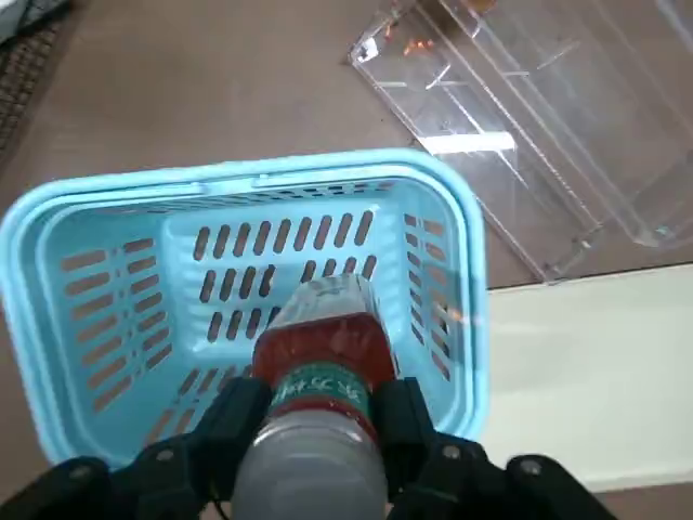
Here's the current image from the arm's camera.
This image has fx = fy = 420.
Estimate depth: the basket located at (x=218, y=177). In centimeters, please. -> 26.6 centimeters.
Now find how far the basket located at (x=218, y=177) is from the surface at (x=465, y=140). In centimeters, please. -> 27.1 centimeters.
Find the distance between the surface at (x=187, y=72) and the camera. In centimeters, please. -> 41.9 centimeters.
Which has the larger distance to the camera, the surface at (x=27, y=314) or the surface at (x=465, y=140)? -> The surface at (x=465, y=140).
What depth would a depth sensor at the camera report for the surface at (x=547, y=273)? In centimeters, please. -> 45.6 centimeters.
